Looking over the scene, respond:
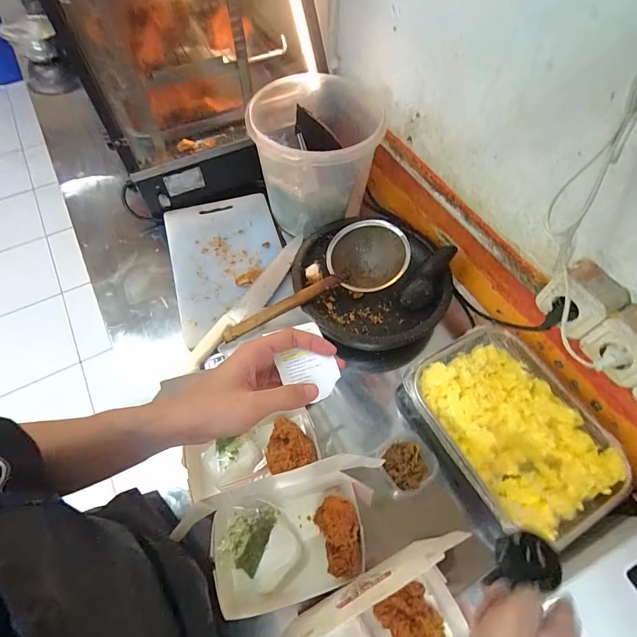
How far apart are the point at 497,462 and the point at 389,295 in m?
0.33

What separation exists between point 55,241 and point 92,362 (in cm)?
72.6

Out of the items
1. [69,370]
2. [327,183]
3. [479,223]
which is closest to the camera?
[479,223]

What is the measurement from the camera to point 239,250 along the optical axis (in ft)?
2.64

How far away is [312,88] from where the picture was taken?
770mm

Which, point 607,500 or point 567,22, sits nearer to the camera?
point 567,22

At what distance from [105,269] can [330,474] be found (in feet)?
2.02

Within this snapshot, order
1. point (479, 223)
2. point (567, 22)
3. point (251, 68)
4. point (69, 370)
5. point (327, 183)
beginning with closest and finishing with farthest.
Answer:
1. point (567, 22)
2. point (479, 223)
3. point (327, 183)
4. point (251, 68)
5. point (69, 370)

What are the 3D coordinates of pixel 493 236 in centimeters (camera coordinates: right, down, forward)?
(29.7, -13.9, 63.2)

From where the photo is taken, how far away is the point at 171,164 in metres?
0.77

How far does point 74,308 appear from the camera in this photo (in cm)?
183.0

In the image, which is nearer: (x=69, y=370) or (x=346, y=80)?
(x=346, y=80)

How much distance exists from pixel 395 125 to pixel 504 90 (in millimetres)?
259

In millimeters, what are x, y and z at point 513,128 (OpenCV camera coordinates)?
(279, -272, 532)

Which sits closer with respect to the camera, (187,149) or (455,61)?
(455,61)

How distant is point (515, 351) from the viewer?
2.061 feet

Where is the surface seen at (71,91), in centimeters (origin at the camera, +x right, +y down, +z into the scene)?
(-79.3, -72.9, 119.7)

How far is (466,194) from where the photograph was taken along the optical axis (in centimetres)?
64.8

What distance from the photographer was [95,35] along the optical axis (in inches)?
27.40

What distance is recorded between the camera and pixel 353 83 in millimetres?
735

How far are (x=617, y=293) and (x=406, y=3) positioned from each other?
1004mm

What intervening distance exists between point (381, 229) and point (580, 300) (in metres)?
0.36

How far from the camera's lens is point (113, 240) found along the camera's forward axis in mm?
819
